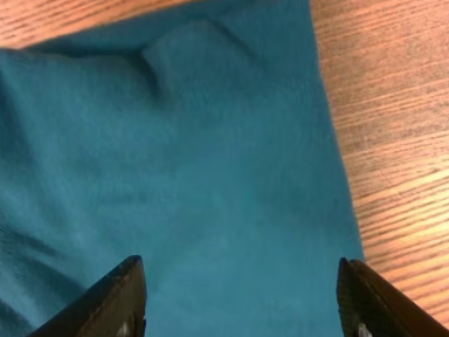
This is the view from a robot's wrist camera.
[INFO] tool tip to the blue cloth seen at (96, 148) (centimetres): 11.6
